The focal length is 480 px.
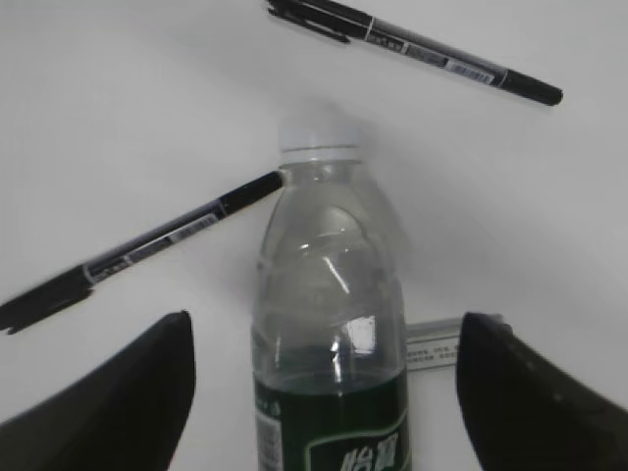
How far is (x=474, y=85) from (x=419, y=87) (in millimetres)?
24

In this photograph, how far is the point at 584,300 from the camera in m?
0.220

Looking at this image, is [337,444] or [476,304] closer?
[337,444]

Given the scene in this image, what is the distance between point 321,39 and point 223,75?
0.046m

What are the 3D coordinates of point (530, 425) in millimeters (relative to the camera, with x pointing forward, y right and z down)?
(83, 37, 36)

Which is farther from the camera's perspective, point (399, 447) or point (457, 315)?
point (457, 315)

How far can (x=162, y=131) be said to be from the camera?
8.34 inches

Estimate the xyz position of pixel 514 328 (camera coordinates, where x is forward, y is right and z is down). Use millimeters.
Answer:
(220, 90, 50)

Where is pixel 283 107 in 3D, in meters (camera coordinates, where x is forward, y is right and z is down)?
(0.213, -0.014, -0.048)

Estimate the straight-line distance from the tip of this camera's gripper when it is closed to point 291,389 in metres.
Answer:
0.058

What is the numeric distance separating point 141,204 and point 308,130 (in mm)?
80

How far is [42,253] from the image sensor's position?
21.2cm

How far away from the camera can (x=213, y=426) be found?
0.217 meters

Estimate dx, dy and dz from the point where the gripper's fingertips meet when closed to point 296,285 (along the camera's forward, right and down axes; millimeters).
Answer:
(88, -10, -2)

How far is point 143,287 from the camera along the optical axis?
21.4 cm

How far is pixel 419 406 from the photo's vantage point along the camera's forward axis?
22.0 cm

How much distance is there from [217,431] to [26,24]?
196mm

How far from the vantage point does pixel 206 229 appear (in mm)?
213

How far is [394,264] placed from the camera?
8.54 inches

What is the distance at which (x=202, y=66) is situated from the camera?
0.211 m

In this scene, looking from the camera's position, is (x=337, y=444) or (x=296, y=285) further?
(x=296, y=285)

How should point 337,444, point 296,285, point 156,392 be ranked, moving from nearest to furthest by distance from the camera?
1. point 156,392
2. point 337,444
3. point 296,285

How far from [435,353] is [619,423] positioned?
0.461 ft

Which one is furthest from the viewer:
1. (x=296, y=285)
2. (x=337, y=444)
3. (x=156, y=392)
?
(x=296, y=285)

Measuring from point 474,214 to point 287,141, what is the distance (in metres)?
0.090

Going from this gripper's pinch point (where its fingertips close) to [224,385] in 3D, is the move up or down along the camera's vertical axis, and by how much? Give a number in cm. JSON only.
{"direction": "down", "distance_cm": 4.3}

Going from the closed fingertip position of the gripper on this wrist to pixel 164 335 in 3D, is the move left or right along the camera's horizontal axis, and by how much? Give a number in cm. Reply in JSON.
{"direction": "left", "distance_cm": 3.4}
